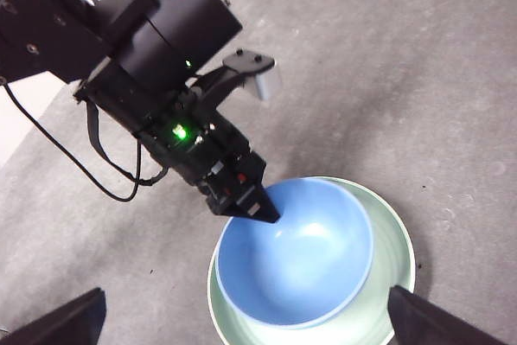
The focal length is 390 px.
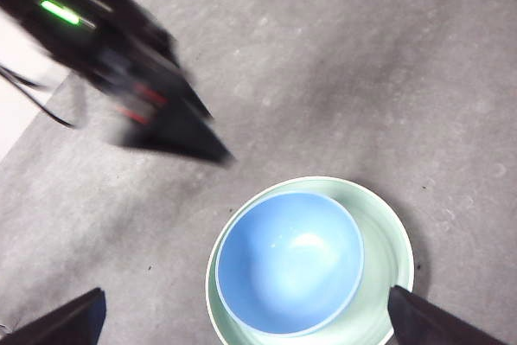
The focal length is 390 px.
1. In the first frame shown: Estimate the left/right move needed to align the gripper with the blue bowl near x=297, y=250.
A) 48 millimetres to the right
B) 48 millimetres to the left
A) 48 millimetres to the right
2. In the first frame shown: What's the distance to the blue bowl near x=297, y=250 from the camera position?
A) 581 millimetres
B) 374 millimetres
B) 374 millimetres
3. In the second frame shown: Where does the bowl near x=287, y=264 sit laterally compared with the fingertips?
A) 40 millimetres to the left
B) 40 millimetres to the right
B) 40 millimetres to the right
